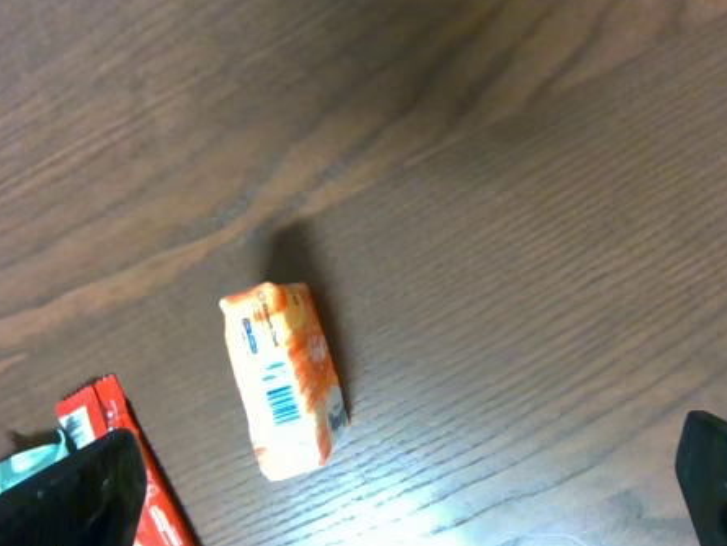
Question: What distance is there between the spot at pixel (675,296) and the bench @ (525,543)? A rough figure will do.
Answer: Around 134 millimeters.

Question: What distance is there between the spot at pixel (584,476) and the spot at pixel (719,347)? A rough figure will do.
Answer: Around 86 millimeters.

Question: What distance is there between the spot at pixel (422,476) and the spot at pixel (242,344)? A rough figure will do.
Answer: Around 109 millimeters.

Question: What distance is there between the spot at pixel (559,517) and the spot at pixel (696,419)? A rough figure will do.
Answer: Around 180 millimeters.

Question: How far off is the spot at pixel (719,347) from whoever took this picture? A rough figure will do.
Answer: Around 230 millimeters.

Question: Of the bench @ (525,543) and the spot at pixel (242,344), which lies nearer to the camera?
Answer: The spot at pixel (242,344).

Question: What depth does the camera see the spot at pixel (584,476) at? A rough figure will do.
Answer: Around 238 millimeters.

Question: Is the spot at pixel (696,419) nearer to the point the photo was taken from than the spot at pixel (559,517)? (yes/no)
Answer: Yes.

